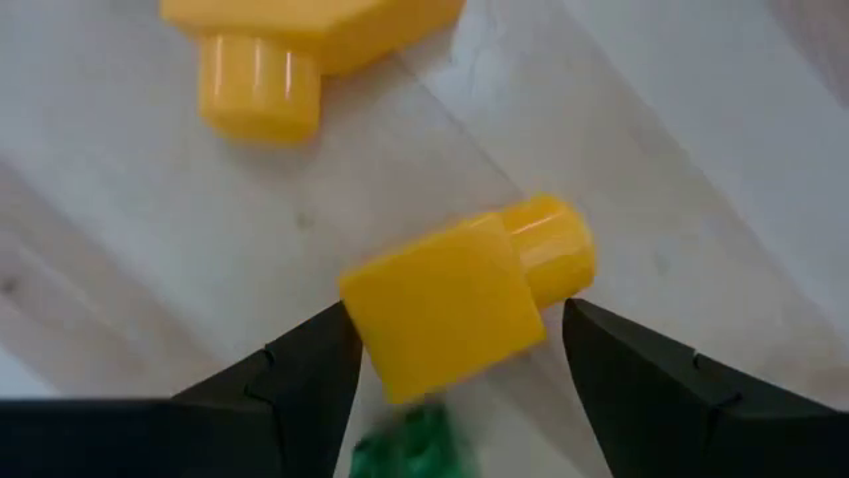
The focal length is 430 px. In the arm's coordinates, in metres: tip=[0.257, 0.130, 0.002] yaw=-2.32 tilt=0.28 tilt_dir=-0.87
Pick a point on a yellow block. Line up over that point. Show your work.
Yellow block: at (451, 304)
Where the gripper would land: (466, 314)
Offset right in the picture ≈ -0.005 m
Offset up in the picture ≈ 0.006 m
Picture right, in the arm's axes = (cos(yaw), sin(yaw)) = (cos(-2.32), sin(-2.32)) = (-0.681, -0.732)
Picture up, in the arm's axes = (-sin(yaw), cos(yaw)) = (0.732, -0.681)
Move = offset right · picture right + offset up · picture up = -0.005 · (-0.681, -0.732) + 0.006 · (0.732, -0.681) = (0.008, 0.000) m
Target = tip + move = (0.257, 0.130) + (0.008, 0.000) = (0.265, 0.130) m
Length of the move = √(0.008² + 0.000²) = 0.008 m
Already lined up (within 0.02 m)? 0.008 < 0.02, so yes
